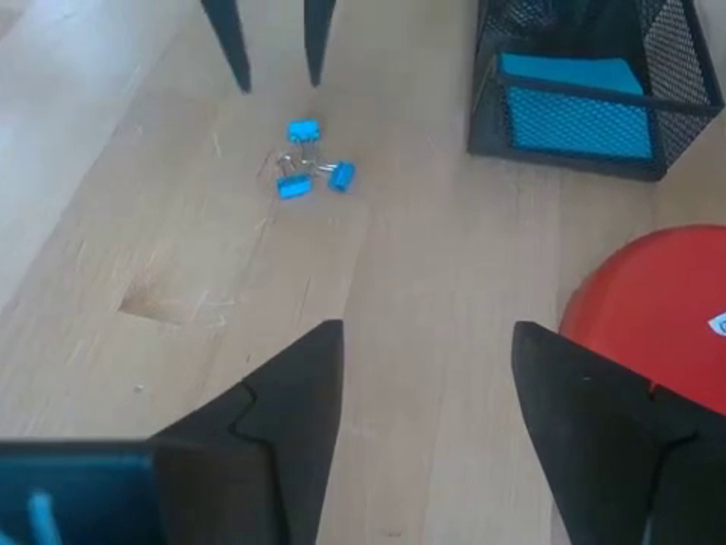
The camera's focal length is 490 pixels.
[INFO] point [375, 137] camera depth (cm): 26.8
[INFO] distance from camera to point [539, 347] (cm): 9.1
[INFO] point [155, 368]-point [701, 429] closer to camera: point [701, 429]
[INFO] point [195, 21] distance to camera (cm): 30.9
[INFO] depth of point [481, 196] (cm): 25.2
